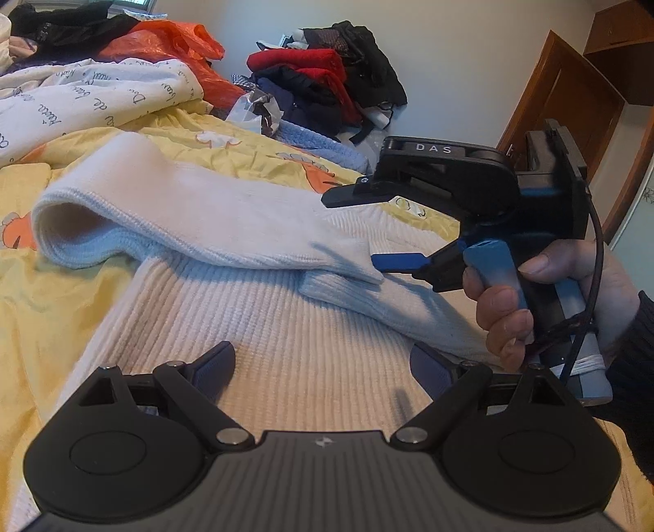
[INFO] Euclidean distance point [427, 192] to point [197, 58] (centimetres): 75.1
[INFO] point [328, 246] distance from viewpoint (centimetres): 23.7
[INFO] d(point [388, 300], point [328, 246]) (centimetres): 6.2
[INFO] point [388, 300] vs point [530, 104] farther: point [530, 104]
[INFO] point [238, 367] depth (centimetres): 13.7
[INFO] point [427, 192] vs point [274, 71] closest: point [427, 192]
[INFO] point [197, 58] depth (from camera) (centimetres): 58.7
